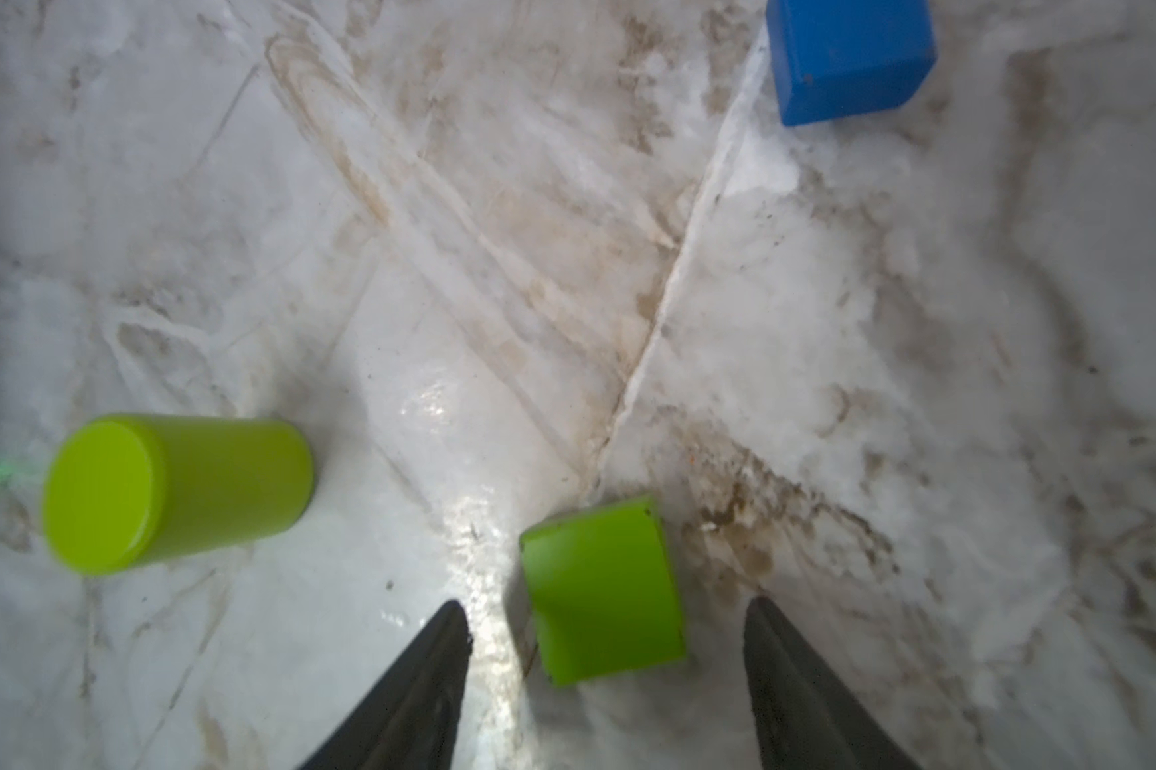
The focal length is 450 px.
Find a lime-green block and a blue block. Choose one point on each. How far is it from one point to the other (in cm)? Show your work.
Lime-green block: pixel (597, 563), depth ≈ 9.3 cm
Blue block: pixel (849, 24), depth ≈ 9.8 cm
Difference in the image plane ≈ 12.2 cm
Depth difference = 9.8 − 9.3 = 0.5 cm
Straight-line distance = √(difference in the image plane² + depth difference²) = √(12.2² + 0.5²) = 12.2 cm
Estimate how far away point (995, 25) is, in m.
0.108
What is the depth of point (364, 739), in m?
0.061
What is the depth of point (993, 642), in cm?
9.3
